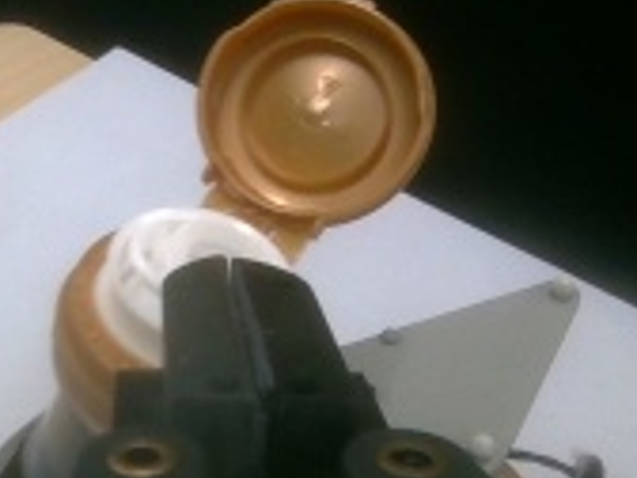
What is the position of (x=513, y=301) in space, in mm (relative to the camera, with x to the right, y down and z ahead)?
(49, 17, 227)

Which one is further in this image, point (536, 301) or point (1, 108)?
point (1, 108)

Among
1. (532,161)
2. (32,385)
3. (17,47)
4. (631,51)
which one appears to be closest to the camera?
(32,385)

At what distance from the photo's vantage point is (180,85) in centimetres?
59.4

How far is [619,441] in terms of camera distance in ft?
1.539

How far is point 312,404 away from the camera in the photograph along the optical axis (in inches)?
3.15

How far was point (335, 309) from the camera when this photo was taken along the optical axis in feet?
1.566

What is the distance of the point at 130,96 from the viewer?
1.851 feet

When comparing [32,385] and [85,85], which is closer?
[32,385]

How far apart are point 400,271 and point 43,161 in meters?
0.228

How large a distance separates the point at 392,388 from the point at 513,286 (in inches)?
13.87

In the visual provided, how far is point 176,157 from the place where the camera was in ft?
1.746

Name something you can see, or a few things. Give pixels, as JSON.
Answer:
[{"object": "white spout", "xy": [161, 256]}]

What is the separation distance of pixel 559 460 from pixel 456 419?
271mm

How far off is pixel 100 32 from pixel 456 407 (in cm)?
104.1

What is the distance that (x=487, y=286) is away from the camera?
0.535m

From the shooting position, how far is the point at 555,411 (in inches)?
18.53

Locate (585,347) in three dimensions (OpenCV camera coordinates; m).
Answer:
(0.151, 0.064, 0.518)
